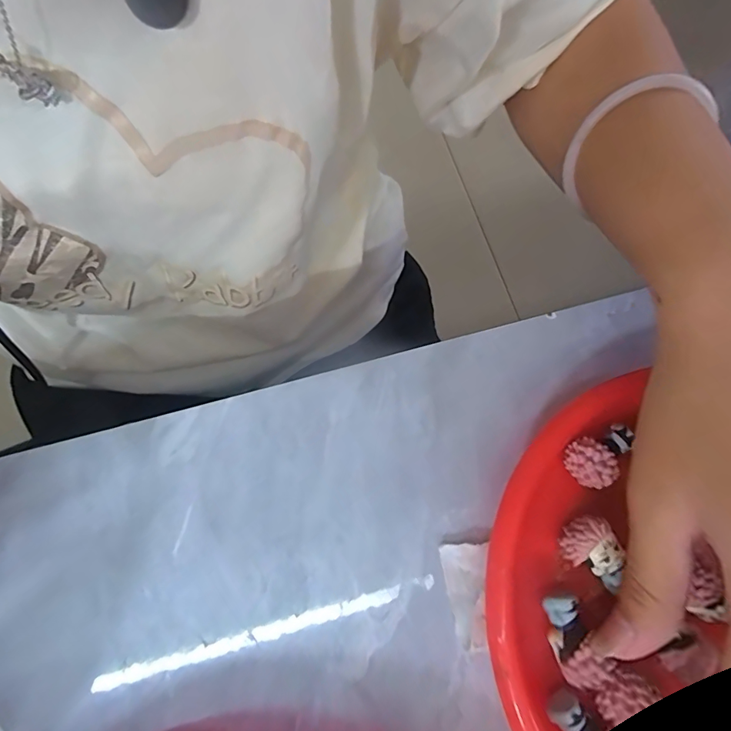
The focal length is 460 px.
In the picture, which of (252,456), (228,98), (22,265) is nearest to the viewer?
(228,98)

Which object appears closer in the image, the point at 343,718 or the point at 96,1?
the point at 96,1

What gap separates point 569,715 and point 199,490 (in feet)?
0.515

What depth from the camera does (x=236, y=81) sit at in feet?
0.527

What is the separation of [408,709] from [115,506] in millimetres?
138

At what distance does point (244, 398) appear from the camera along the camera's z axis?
0.660 ft

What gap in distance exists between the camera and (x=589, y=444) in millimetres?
180

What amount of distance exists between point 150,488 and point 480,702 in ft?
0.503

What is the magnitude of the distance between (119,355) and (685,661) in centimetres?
34.1

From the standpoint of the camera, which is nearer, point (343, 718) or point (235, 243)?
point (343, 718)

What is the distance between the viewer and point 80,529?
0.604 feet

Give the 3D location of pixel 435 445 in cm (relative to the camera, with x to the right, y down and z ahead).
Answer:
(3.0, 3.5, 19.7)

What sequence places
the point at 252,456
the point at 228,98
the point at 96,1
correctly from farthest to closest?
the point at 252,456 > the point at 228,98 > the point at 96,1

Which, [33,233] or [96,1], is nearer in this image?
[96,1]

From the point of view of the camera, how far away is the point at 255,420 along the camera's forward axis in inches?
7.81

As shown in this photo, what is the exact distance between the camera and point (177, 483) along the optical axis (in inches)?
7.53

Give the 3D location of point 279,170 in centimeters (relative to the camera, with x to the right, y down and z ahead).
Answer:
(-3.7, -8.5, 19.8)

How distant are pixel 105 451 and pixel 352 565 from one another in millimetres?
114

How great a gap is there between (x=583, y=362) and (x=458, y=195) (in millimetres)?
1115

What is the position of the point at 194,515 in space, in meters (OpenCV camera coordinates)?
(-0.070, 0.061, 0.188)

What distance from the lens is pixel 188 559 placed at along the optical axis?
0.183 meters

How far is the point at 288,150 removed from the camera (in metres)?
0.192

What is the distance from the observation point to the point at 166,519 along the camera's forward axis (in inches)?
7.37
